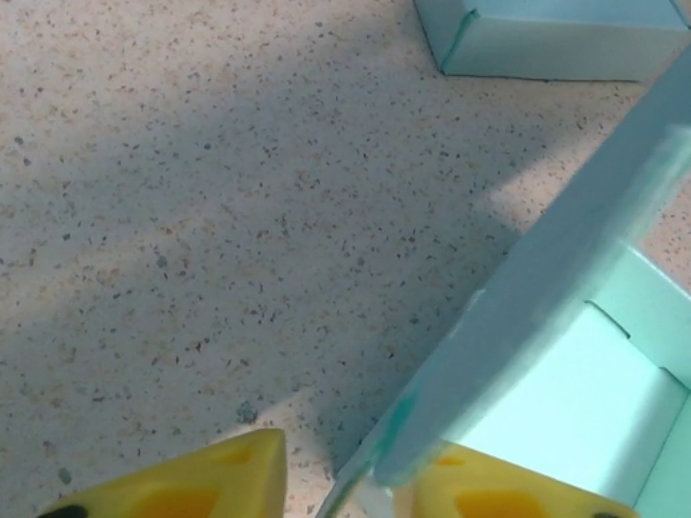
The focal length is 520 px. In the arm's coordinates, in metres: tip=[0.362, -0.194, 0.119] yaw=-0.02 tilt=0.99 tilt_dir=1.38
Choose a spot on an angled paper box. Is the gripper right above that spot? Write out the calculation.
Angled paper box: pixel (514, 12)
Going straight down, the gripper lands at: (269, 500)
Offset right in the image: about 0.109 m
Offset up in the image: about 0.235 m
Image right, in the arm's axes = (cos(yaw), sin(yaw)) = (cos(-0.02), sin(-0.02)) = (1.000, -0.020)
Image up, in the arm's axes = (-sin(yaw), cos(yaw)) = (0.020, 1.000)
Move = offset right * image right + offset up * image up = 0.109 * (1.000, -0.020) + 0.235 * (0.020, 1.000) = (0.114, 0.233) m
New position = tip + move = (0.362, -0.194) + (0.114, 0.233) = (0.476, 0.039) m
Length of the move = sqrt(0.114^2 + 0.233^2) = 0.259 m
Lined up (within 0.02 m)? 0.259 >= 0.02, so no
